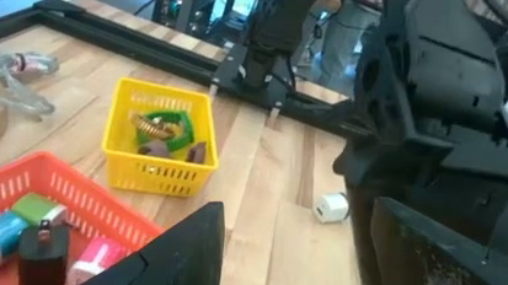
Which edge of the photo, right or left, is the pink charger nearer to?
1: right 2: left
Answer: 2
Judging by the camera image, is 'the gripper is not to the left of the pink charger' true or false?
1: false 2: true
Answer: 2
